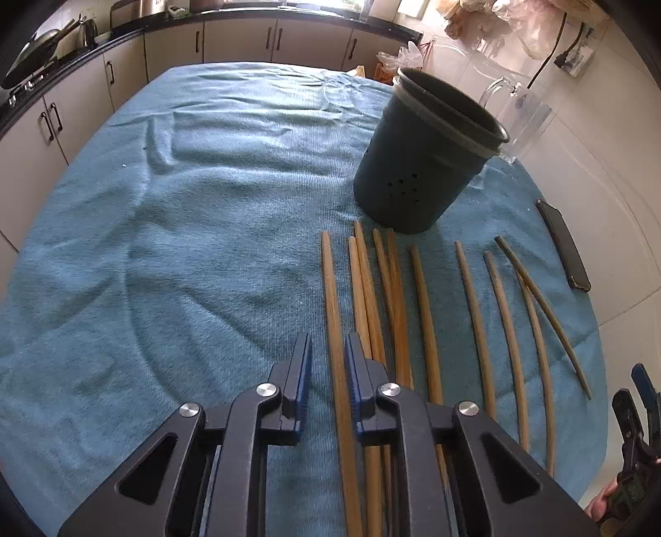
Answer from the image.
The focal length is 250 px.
please estimate depth for point 319,168
a: 8in
b: 4in
Answer: a
What's the distance to the dark holder @ 417,165 from the camera position?
a: 11in
b: 23in
c: 47in
d: 5in
Answer: d
Point 350,330: more than 4in from the lens or not?
a: Yes
b: No
Answer: a
camera to point 392,155 distance pls
a: 5in
b: 1in
c: 3in
Answer: a
Find the distance between point 459,357 and the camera. Measure in inches. A rough figure will do.
Answer: 6in.
Is the distance from the camera to point 309,293 greater than the distance to point 376,420?
a: No
b: Yes
Answer: b
From point 376,420, how far is point 319,168?
a: 2in
b: 7in
c: 4in
d: 1in
Answer: b
